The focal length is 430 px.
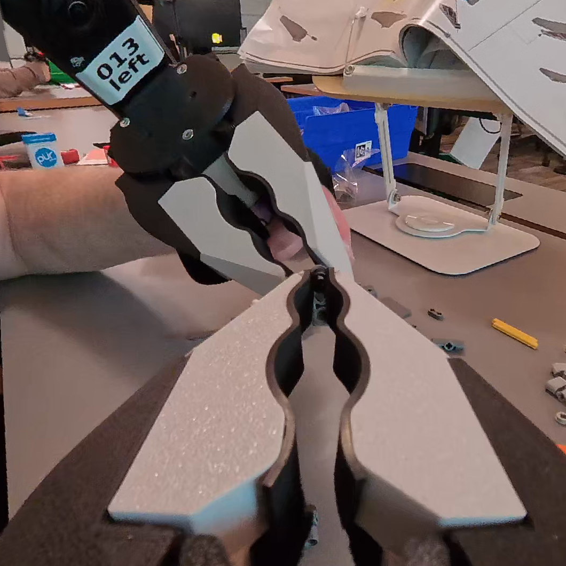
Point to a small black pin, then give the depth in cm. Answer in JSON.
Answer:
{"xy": [319, 302], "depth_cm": 13.3}

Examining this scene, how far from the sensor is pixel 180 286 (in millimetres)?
441

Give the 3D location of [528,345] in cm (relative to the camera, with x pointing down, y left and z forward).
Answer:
(5.1, -19.6, 32.3)

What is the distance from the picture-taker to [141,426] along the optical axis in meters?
0.078

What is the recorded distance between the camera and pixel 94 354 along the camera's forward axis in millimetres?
349

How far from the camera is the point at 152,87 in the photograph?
23.8 cm

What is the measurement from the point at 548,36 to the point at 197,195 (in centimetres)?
35.8

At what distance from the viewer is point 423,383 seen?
0.275ft

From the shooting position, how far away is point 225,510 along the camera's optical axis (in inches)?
2.50

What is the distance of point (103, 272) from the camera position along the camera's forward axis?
479 millimetres

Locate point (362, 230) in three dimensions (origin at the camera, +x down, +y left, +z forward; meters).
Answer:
(-0.062, -0.103, 0.543)

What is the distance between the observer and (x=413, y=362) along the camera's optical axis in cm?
9.0
